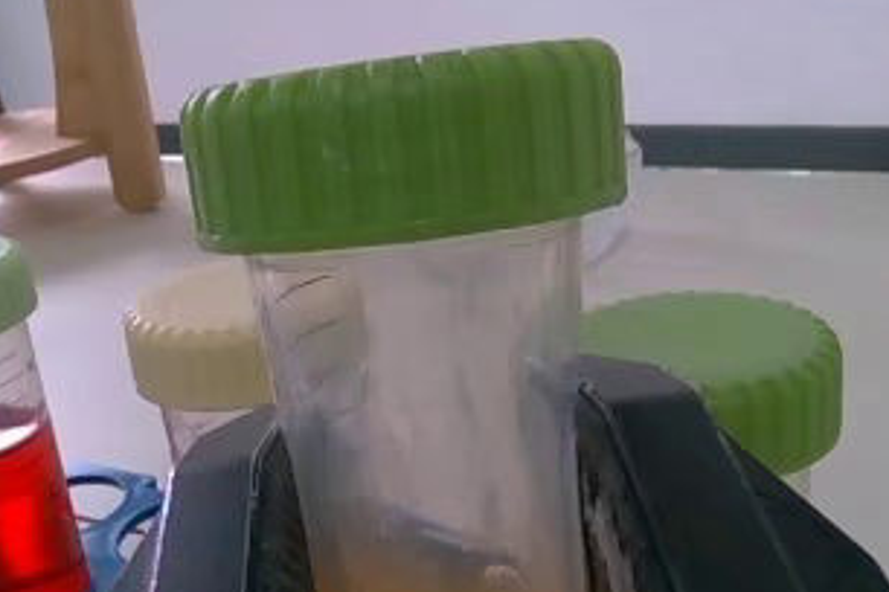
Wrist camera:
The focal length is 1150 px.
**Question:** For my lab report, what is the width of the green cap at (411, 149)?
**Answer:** ~0.5 inches

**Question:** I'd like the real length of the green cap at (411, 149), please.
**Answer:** ~1.2 inches

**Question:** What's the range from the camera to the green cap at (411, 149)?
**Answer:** ~3.0 inches

